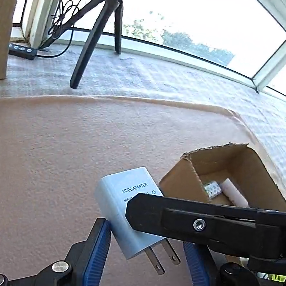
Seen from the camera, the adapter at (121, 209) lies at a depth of 10.9 cm.
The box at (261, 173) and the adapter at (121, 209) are 29.0 cm apart.
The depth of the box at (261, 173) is 31.7 cm.
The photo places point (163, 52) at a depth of 56.9 cm.
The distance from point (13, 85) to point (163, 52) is 40.8 cm.
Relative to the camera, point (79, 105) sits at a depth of 31.4 cm.
